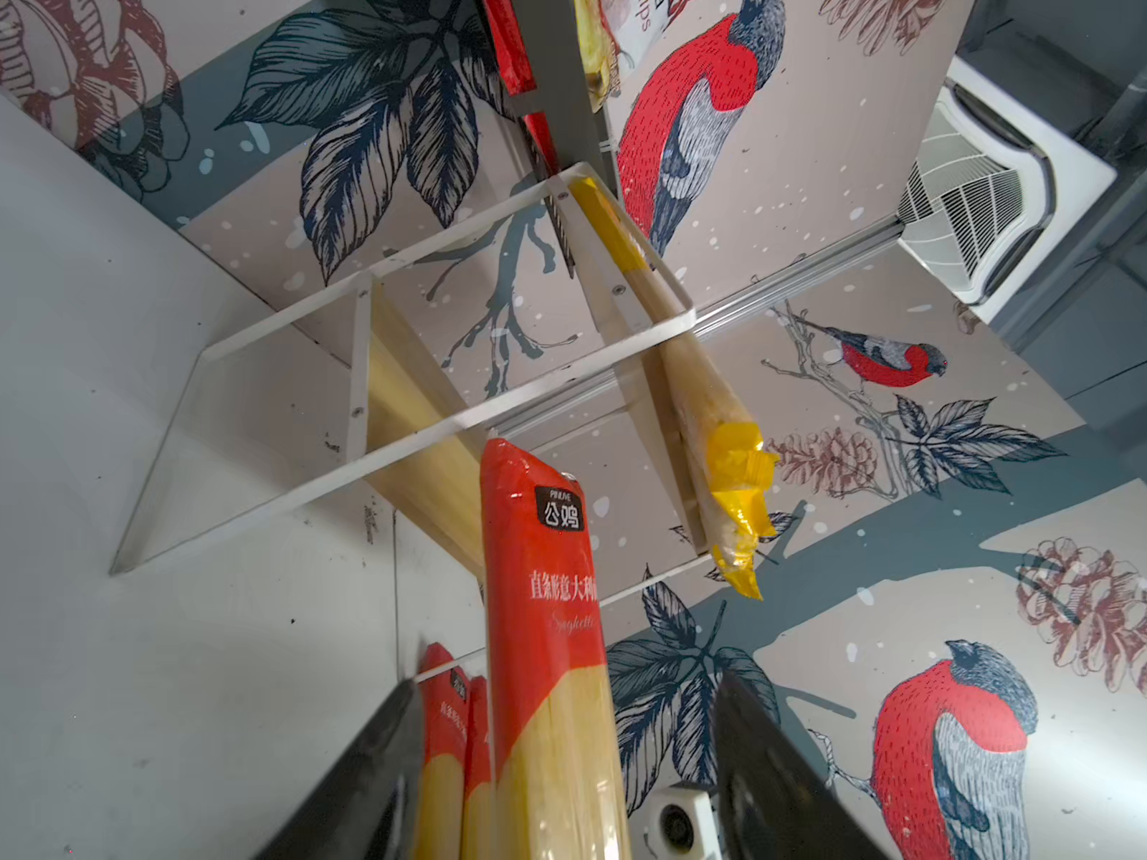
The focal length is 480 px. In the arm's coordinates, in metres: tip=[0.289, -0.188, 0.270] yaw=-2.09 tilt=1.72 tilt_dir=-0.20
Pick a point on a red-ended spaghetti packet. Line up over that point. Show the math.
Red-ended spaghetti packet: pixel (556, 765)
Spot straight below the gripper: left of the picture
Offset right in the picture ≈ 0.090 m
Offset up in the picture ≈ 0.103 m
Picture right, in the arm's axes = (cos(yaw), sin(yaw)) = (cos(-2.09), sin(-2.09)) = (-0.496, -0.868)
Picture up, in the arm's axes = (-sin(yaw), cos(yaw)) = (0.868, -0.496)
Move = offset right × picture right + offset up × picture up = 0.090 × (-0.496, -0.868) + 0.103 × (0.868, -0.496) = (0.045, -0.129) m
Goal = tip + move = (0.289, -0.188) + (0.045, -0.129) = (0.334, -0.317) m
Distance to move = √(0.045² + (-0.129)²) = 0.137 m
Lined up before moving (within 0.02 m)? 0.137 ≥ 0.02, so no
